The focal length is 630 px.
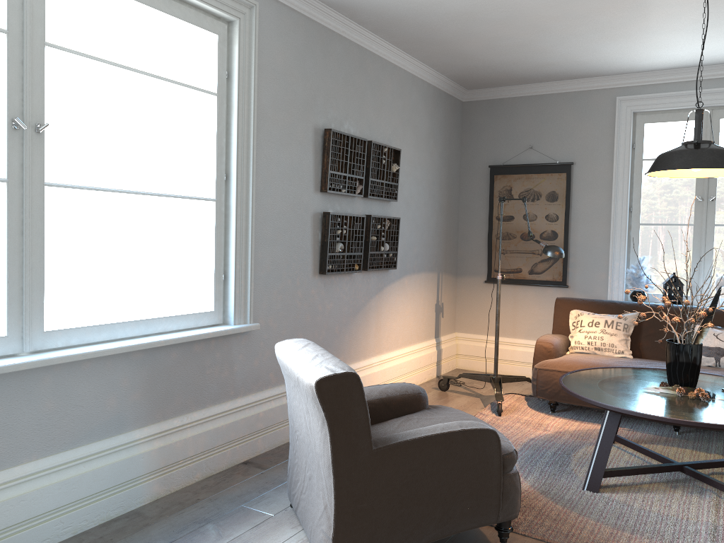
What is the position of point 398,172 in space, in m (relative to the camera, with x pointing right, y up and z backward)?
(0.29, 0.75, -4.95)

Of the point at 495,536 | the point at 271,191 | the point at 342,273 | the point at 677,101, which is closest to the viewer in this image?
the point at 495,536

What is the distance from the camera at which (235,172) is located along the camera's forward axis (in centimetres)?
341

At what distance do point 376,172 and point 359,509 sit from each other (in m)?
2.84

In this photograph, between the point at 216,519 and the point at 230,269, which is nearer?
the point at 216,519

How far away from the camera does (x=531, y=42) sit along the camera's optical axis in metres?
4.58

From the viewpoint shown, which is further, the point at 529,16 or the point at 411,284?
the point at 411,284

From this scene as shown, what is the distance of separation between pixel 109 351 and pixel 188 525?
0.83 metres

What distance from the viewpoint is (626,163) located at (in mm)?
5448

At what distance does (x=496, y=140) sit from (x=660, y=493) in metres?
3.72

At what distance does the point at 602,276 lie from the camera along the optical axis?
5582 mm

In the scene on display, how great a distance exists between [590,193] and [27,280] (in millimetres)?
4660

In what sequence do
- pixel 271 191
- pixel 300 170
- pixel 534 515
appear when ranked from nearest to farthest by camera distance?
pixel 534 515 → pixel 271 191 → pixel 300 170

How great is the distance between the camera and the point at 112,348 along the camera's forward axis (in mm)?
2717

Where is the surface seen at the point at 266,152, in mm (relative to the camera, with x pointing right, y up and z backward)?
(-554, 670, -3650)

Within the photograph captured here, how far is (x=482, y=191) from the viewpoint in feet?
20.1

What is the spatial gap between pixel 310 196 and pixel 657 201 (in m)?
3.18

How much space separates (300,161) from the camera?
393 centimetres

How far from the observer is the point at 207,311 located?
3349mm

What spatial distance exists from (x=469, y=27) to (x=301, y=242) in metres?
1.89

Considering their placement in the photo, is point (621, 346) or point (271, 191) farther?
point (621, 346)

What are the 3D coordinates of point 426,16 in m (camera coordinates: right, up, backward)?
(0.42, 1.65, -4.12)

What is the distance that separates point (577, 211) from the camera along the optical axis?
18.6ft
